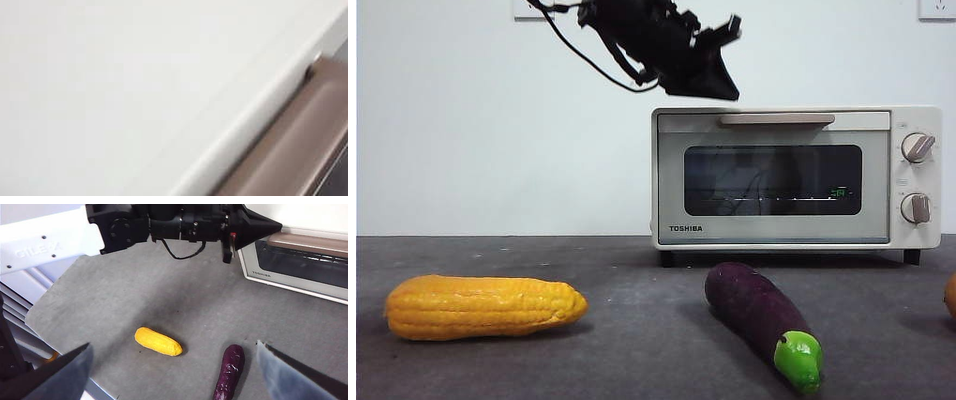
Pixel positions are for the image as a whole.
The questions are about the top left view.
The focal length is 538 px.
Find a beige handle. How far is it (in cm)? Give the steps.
Location: (297, 157)
Edges: (270, 127), (326, 169)
Span in the image = sqrt((326 - 270)**2 + (169 - 127)**2) = 70 px
True span ~ 2.5 cm
Depth = focal length * true span / span in the image = 538 * 2.5 / 70 = 19.2 cm
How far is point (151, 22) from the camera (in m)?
0.21
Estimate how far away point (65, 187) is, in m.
0.15
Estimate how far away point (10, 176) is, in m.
0.15
